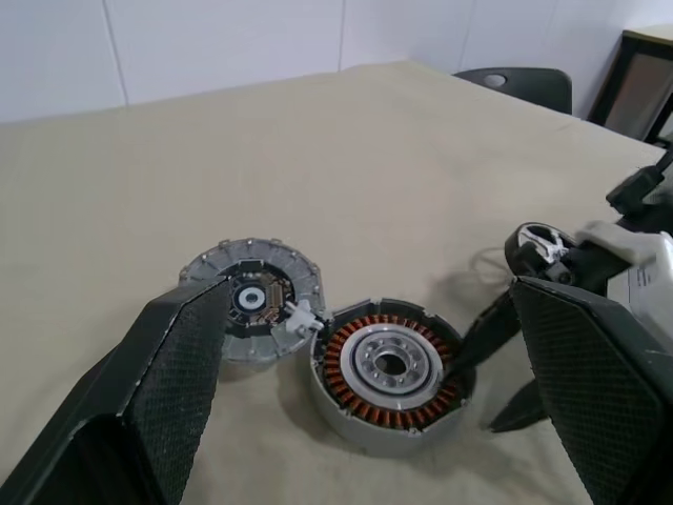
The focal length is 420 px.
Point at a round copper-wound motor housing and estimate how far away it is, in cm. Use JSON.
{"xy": [390, 369], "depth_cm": 21.9}
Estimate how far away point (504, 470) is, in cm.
20.2
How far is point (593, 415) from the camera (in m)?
0.07
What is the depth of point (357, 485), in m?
0.19
